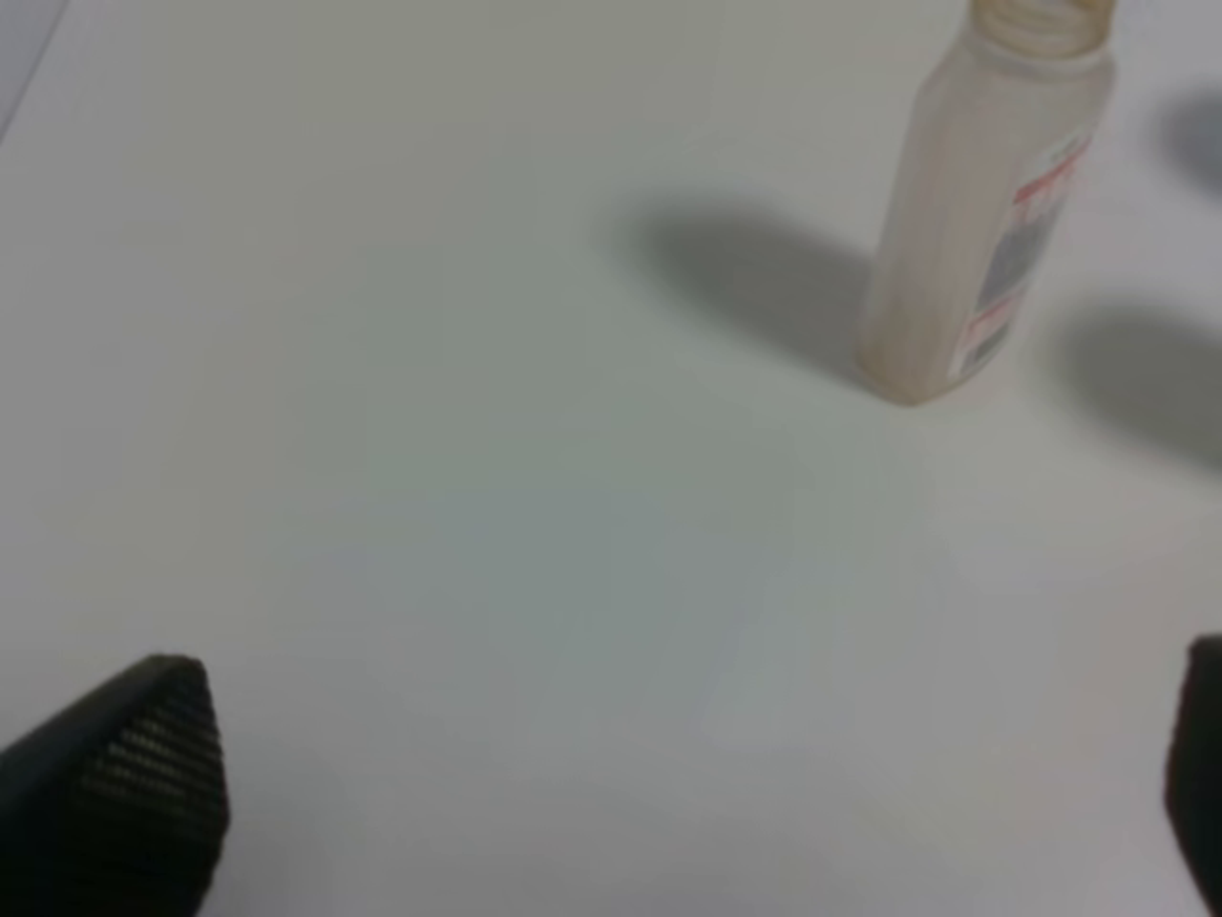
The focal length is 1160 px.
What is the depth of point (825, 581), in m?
0.366
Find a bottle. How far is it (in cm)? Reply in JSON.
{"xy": [982, 203], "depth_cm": 34.1}
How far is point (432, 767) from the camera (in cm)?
32.6
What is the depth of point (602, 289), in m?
0.451
